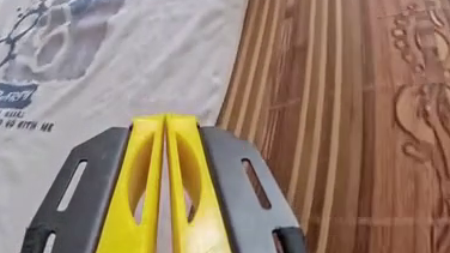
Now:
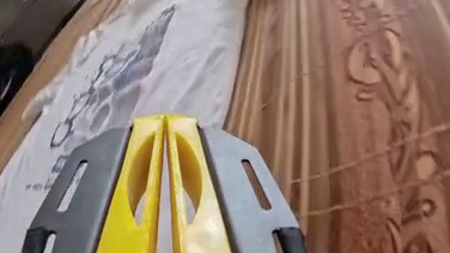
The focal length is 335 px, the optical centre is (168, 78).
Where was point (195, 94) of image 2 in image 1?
[183, 59]
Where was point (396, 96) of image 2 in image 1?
[449, 168]
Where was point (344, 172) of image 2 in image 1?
[376, 227]
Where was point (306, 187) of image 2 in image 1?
[329, 231]
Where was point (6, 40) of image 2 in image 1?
out of view
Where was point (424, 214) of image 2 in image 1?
out of view
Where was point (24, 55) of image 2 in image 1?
out of view
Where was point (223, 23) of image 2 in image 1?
out of view
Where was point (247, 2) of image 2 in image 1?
out of view
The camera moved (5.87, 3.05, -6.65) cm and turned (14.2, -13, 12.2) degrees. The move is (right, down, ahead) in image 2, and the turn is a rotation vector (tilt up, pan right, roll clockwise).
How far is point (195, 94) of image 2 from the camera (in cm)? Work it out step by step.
Same point in image 1: (183, 59)
Lens distortion: small
Corrected for the turn = (183, 59) rotated by (-14.2, 13, -12.2) degrees = (266, 132)
Shift in x = 266 - 195 = 71 px
Pixels from centre = 266 - 168 = 98 px
Depth = (focal length * move right - pixels from centre * move ahead) / shift = (335 * 5.87 - 98 * (-6.65)) / 71 = (1966.45 - (-651.7)) / 71 = 2618.15 / 71 = 36.9 cm
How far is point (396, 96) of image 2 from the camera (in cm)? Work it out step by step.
Same point in image 1: (449, 168)
Lens distortion: too large to triangulate
Estimated depth: about 15.2 cm
